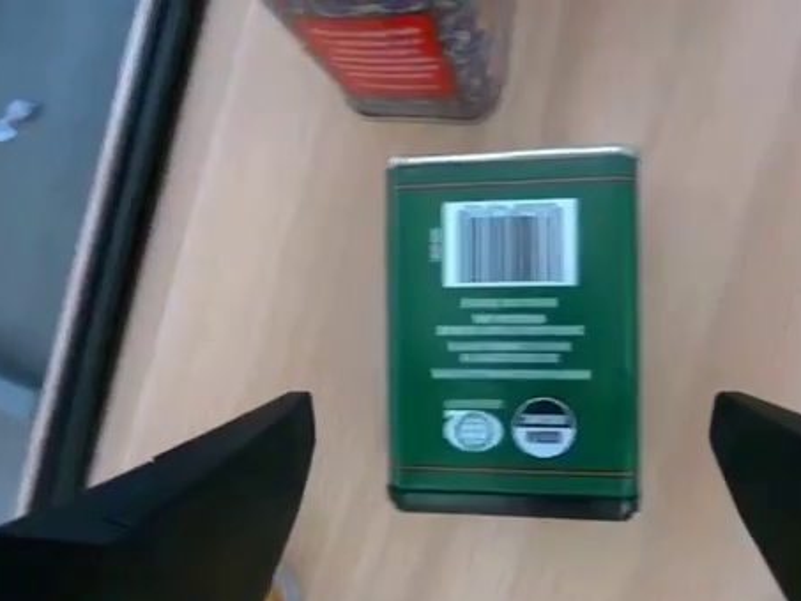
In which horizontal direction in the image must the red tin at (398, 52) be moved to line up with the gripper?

Right.

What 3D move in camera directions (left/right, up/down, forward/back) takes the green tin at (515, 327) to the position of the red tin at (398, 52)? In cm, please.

Left by 2.5 cm, up by 5.7 cm, back by 0.8 cm.

